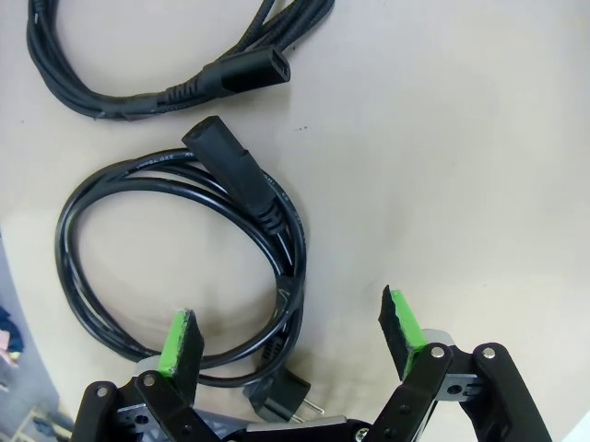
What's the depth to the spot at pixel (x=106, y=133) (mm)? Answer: 156 millimeters
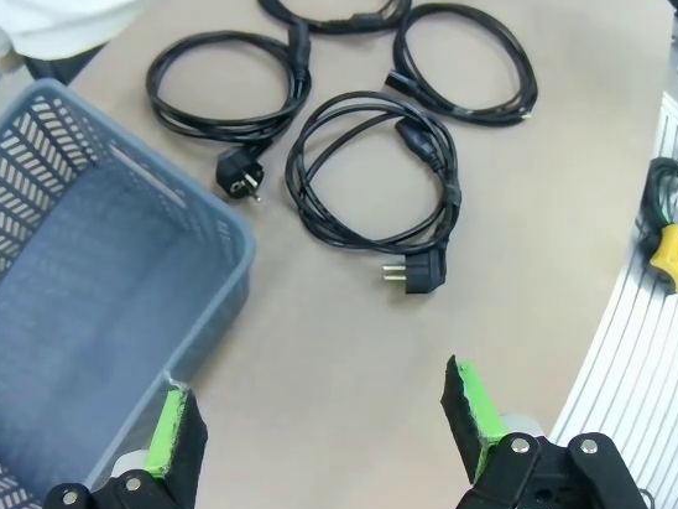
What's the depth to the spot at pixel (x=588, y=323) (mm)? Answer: 398 millimeters
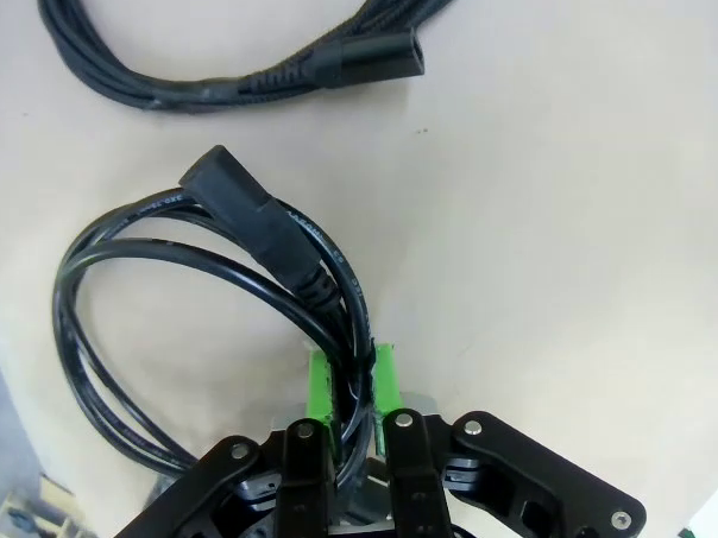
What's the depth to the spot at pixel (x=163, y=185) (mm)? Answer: 164 millimeters
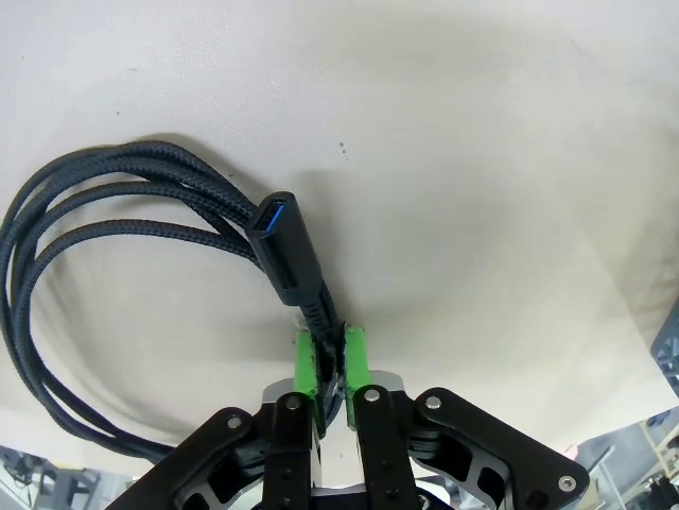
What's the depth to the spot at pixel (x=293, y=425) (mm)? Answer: 95 millimeters
